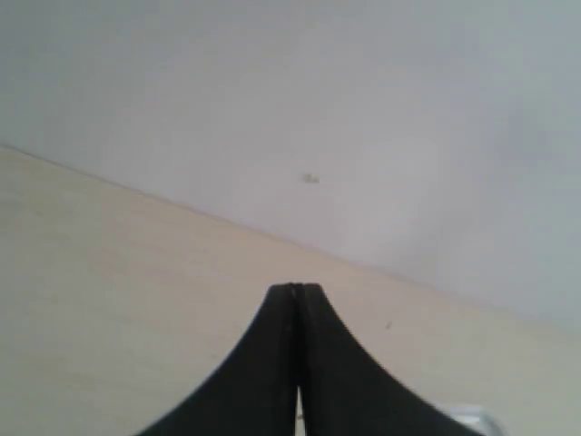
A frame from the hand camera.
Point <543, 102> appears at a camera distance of 526 mm.
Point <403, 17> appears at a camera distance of 474 mm.
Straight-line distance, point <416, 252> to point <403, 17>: 350 mm.
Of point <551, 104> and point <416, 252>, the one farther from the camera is point <416, 252>.
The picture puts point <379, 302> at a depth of 663 mm.
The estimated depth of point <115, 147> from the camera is 579 mm.
